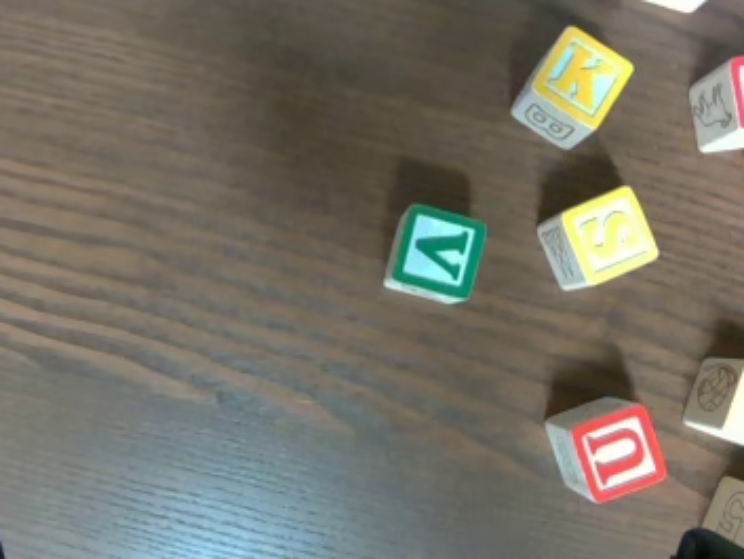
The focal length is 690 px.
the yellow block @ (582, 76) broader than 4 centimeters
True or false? False
